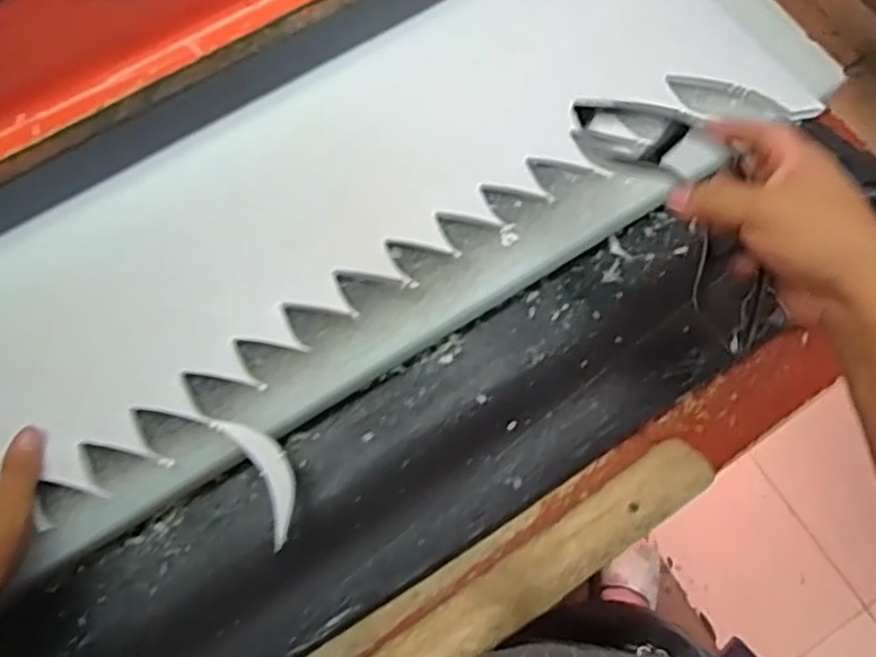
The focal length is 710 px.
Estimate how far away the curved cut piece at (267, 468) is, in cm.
48.2
